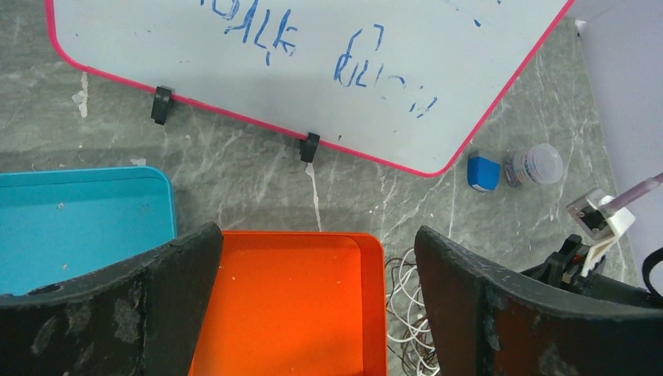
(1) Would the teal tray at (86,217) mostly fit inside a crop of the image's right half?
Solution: No.
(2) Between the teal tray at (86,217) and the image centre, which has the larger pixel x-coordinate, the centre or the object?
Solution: The centre.
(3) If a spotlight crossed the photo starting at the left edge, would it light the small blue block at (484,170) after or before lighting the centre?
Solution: After.
